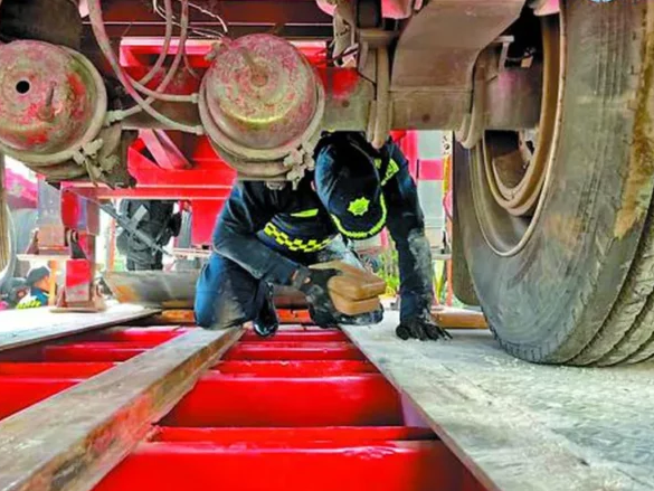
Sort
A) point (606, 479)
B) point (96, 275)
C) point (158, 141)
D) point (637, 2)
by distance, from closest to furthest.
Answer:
point (606, 479) → point (637, 2) → point (158, 141) → point (96, 275)

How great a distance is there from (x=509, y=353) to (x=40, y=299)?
501cm

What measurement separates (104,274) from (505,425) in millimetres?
3337

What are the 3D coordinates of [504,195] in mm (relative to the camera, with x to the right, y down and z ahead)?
(468, -132, 1688)

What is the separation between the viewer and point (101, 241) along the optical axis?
31.7ft

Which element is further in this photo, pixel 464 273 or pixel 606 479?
pixel 464 273

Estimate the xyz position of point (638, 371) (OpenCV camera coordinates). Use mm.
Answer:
(677, 275, 1396)

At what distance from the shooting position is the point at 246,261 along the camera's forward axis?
2716mm

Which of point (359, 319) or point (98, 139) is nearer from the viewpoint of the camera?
point (98, 139)

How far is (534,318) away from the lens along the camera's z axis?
56.1 inches

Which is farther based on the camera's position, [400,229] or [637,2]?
[400,229]

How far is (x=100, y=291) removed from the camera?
4146 mm

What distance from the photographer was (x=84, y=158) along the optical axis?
4.47 ft

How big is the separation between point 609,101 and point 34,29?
1231mm

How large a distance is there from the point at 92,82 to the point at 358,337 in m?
1.16

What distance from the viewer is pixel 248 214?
2787 millimetres

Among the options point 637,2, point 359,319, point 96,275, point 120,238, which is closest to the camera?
point 637,2

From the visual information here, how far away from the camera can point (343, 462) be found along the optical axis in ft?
2.63

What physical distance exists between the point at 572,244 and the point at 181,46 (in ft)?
2.95

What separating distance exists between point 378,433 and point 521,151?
1.11 m

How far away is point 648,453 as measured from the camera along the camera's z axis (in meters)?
0.78

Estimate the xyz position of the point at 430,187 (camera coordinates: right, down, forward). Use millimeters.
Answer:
(560, -314, 3446)

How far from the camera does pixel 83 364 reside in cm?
162
